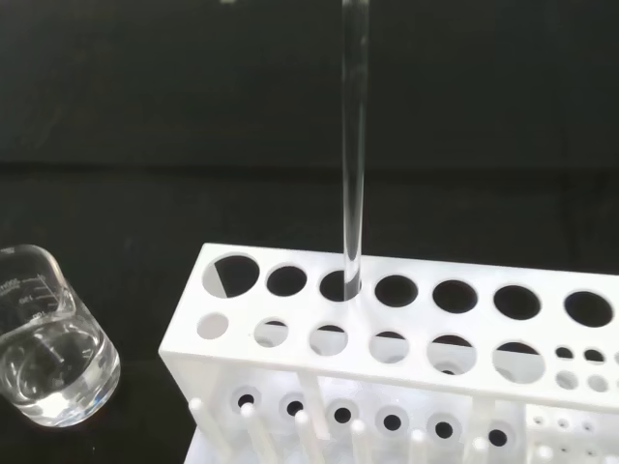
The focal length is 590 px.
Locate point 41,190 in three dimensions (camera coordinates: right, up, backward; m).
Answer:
(-0.236, 0.037, -0.518)

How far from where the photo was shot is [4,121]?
598 millimetres

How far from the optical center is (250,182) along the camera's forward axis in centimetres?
49.6

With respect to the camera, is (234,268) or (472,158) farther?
(472,158)

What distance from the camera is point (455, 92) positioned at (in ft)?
1.790

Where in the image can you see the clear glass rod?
(354, 145)

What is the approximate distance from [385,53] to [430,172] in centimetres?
18.4

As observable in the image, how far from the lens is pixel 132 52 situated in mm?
661

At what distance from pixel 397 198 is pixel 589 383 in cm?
23.4

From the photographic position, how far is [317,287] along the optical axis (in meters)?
0.303

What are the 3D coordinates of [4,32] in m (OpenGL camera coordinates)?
(-0.378, 0.247, -0.731)

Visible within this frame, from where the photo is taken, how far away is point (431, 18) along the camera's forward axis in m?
0.636

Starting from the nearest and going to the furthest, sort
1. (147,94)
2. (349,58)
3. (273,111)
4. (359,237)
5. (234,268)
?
(349,58), (359,237), (234,268), (273,111), (147,94)

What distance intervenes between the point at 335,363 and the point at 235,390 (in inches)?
4.43

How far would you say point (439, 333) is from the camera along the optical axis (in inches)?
10.85

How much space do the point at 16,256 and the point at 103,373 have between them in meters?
0.087

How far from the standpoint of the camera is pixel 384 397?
34.5 cm

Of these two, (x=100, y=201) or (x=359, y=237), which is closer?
(x=359, y=237)
